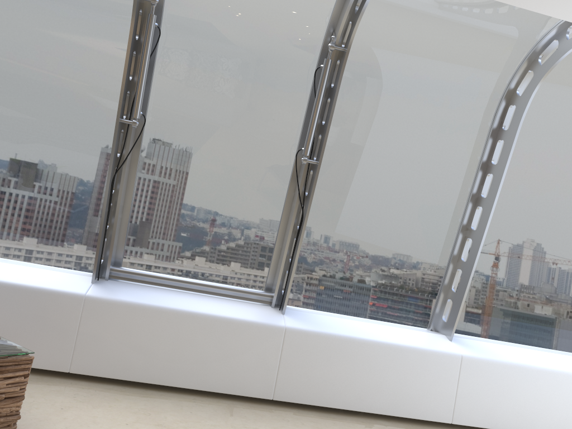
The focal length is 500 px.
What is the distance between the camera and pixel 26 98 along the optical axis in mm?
3808

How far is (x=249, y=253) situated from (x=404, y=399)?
5.79 feet

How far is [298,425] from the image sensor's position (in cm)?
357

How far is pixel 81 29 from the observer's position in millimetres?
3742

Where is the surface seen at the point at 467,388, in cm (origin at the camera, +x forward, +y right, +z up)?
(418, 153, -147)

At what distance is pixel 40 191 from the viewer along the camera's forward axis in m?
3.98

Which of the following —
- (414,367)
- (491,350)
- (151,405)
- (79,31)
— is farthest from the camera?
(491,350)

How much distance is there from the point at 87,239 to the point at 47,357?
3.22 ft

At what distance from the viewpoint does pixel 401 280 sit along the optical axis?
454cm

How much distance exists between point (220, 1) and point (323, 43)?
0.85m

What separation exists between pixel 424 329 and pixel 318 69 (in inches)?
102

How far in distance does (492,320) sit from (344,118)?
95.8 inches

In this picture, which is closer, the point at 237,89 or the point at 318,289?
the point at 237,89

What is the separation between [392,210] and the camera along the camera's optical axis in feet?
14.3

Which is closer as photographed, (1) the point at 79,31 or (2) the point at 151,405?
(2) the point at 151,405

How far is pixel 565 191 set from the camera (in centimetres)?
452

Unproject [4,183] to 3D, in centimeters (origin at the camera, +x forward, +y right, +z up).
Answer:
(394, -224, 25)

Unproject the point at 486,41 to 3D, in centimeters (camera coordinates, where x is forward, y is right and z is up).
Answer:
(389, 157, 136)

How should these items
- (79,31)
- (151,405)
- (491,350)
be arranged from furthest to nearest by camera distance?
(491,350) > (79,31) > (151,405)

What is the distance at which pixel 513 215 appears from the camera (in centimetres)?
452

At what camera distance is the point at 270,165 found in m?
4.15

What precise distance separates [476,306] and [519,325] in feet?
1.69

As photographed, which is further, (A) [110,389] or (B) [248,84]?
(B) [248,84]
